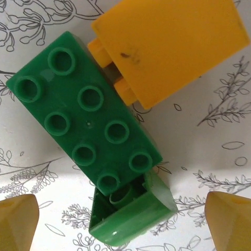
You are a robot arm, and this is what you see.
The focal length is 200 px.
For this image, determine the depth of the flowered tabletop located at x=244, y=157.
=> 11.0 centimeters
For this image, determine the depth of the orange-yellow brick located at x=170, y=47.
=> 6.2 centimeters
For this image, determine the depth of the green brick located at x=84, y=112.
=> 7.8 centimeters
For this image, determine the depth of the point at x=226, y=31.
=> 6.1 centimeters
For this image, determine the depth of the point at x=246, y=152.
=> 10.9 centimeters
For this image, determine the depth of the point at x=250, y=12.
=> 8.9 centimeters
